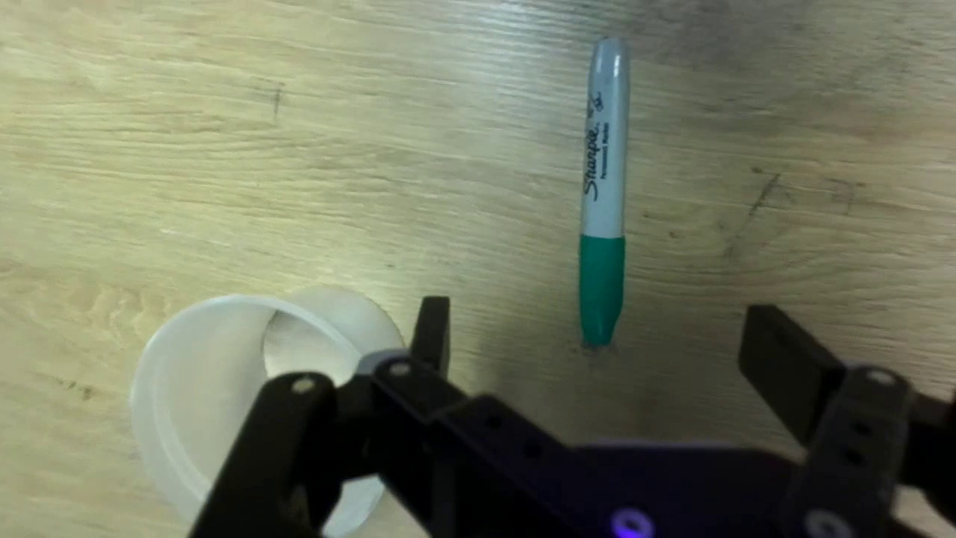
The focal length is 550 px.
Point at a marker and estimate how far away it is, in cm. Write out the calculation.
Pixel: (609, 77)
Edge pixels: (598, 345), (609, 38)
Size in the image = sqrt((609 - 598)**2 + (345 - 38)**2) = 307 px
Actual size ~ 14.1 cm
Depth = focal length * actual size / size in the image = 550 * 14.1 / 307 = 25.3 cm
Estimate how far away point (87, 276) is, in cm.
32.3
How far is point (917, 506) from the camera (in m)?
0.263
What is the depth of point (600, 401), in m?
0.284
